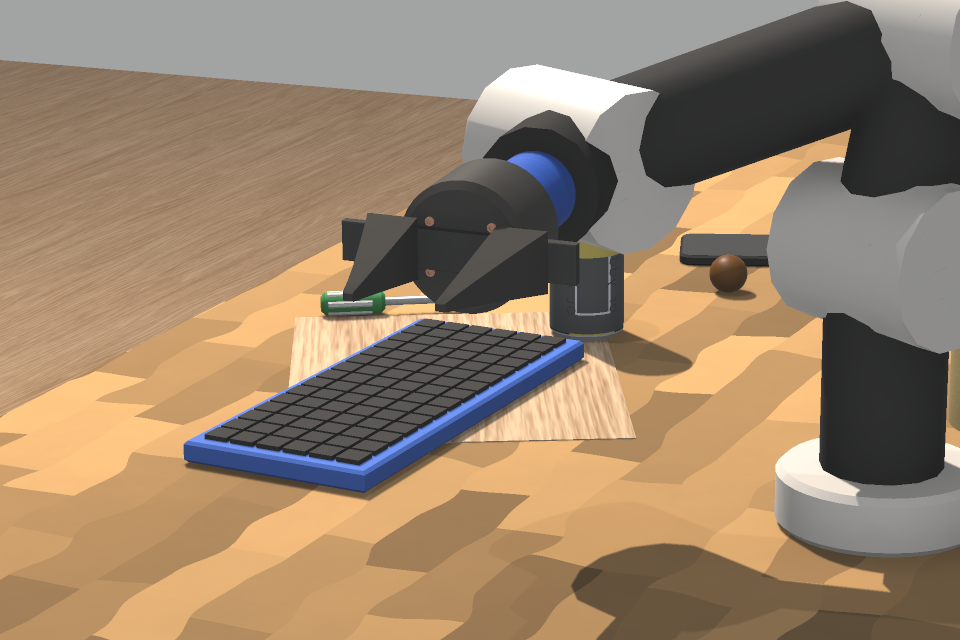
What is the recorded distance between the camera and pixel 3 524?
1.563 meters

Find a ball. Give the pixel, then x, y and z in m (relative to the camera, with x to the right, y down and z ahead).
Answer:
(728,273), at (0.186, -0.035, 2.002)

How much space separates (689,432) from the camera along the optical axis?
170.9 cm

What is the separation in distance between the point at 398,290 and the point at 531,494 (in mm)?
460

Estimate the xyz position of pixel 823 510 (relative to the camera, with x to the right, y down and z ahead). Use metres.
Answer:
(0.193, 0.107, 1.501)

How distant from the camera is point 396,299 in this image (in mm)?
1969

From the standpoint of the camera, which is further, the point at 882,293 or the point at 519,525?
the point at 519,525

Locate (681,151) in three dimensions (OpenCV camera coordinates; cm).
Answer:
(11.2, -9.4, 149.0)

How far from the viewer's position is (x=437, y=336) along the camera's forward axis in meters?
1.856

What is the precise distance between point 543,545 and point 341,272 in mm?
605

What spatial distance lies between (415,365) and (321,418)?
0.404ft

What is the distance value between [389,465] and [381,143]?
4.717 meters

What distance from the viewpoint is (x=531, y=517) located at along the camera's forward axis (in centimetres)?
156.5

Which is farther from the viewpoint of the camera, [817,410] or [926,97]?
[817,410]

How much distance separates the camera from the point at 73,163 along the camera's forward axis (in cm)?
614.7

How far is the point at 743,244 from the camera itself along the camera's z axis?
212.1cm

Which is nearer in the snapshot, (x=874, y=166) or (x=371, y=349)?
(x=874, y=166)

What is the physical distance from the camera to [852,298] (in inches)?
58.08
